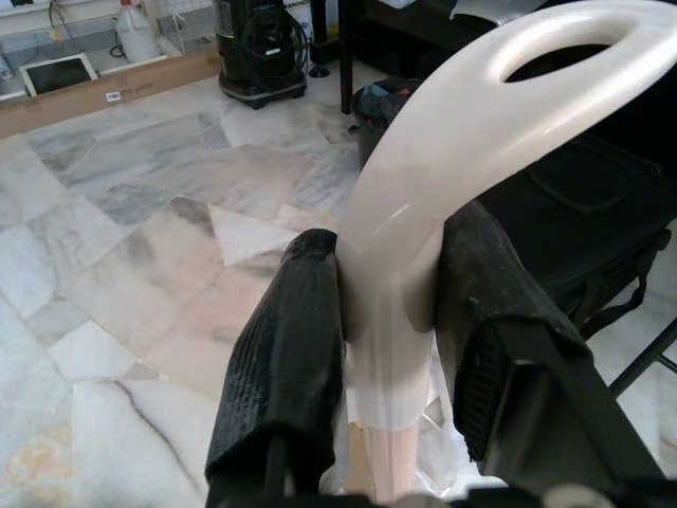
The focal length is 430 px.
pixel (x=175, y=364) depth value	91.7 cm
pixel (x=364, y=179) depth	7.8 cm
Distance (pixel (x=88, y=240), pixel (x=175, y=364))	52.0 cm
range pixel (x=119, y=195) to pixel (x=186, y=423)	81.2 cm
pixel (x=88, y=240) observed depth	119.4 cm
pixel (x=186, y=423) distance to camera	83.1 cm
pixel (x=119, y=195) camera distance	133.3 cm
